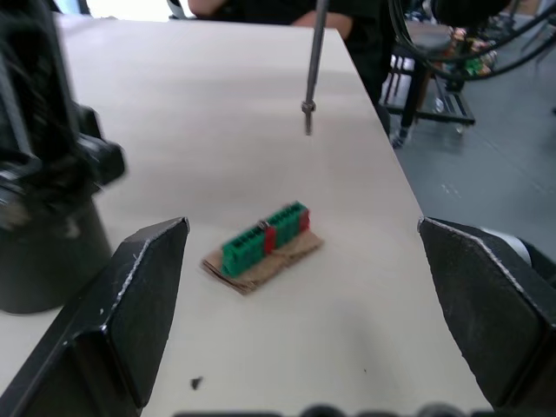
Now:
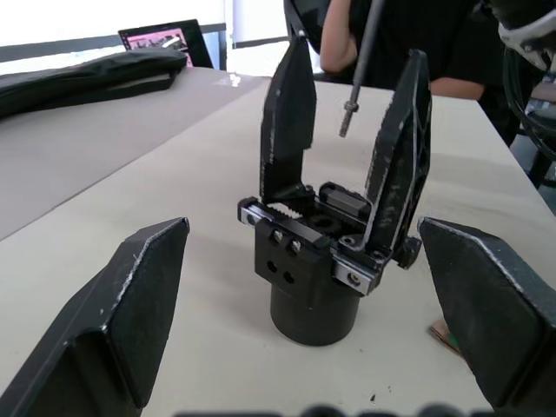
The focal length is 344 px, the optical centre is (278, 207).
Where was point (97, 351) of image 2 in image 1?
on the gripper
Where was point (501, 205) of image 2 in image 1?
[328, 120]
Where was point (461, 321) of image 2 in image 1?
on the gripper
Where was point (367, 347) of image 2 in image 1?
hidden
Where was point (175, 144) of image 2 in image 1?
out of view
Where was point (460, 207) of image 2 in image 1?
[283, 126]
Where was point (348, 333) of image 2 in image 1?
hidden
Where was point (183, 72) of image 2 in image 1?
out of view
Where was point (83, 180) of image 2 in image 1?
out of view
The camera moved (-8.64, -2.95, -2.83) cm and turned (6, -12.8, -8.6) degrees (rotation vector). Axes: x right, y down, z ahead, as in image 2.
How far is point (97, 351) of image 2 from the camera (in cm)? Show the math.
In image 1: it moves with the camera, so can't triangulate
Estimated depth ≈ 5.9 cm
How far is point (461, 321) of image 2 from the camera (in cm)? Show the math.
In image 1: it moves with the camera, so can't triangulate
Estimated depth ≈ 7.8 cm
